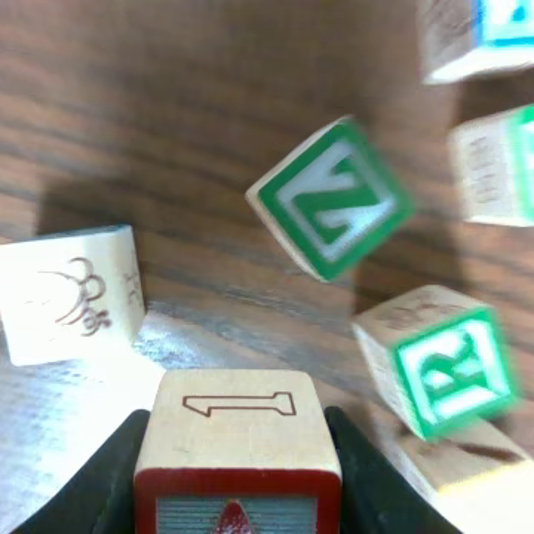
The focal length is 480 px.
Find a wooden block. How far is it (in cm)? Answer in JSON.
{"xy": [66, 273], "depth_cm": 11.7}
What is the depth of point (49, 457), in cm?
15.5
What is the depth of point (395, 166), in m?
0.148
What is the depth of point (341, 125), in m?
0.116
